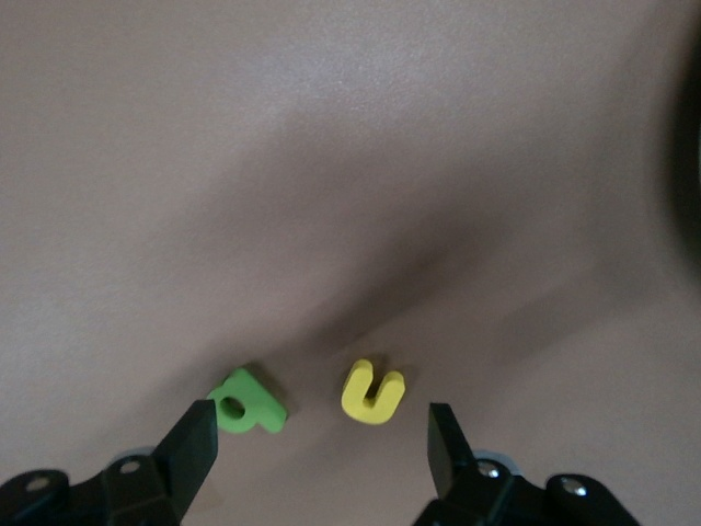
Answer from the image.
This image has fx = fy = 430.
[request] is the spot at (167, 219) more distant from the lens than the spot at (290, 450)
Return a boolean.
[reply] False
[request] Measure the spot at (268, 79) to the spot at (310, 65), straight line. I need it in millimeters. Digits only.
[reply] 16
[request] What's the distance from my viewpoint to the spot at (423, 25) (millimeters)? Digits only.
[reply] 147
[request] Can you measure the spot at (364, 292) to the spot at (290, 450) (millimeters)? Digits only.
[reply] 85
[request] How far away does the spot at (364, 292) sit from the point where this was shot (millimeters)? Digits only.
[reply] 174
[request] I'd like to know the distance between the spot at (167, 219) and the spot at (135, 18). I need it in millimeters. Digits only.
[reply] 73
